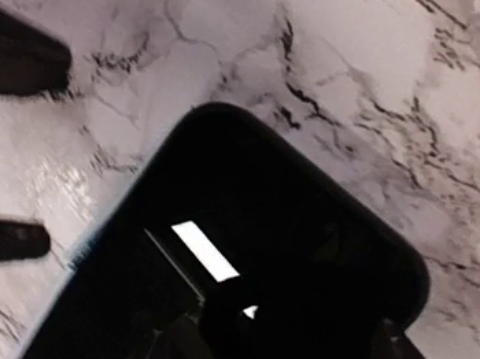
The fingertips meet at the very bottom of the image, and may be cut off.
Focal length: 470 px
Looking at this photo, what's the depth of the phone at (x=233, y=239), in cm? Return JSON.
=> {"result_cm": 10.5}
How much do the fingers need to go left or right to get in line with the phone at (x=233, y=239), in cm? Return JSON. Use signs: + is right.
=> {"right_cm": -0.9}
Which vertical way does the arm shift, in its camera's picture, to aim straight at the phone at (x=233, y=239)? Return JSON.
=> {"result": "up"}
